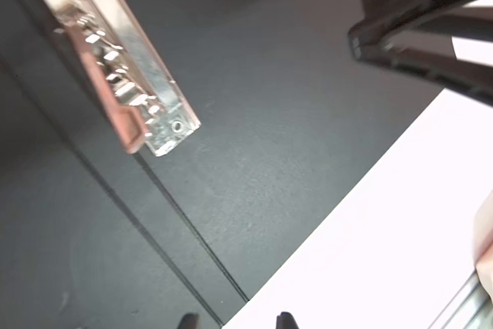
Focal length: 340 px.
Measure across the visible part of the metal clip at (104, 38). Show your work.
Physical size ≈ 2.9 cm
Edge pixels: (78, 55), (135, 19)
Apparent size = √((135 − 78)² + (55 − 19)²) = 67 px
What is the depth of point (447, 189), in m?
0.289
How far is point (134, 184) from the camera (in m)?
0.167
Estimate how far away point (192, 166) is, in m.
0.178
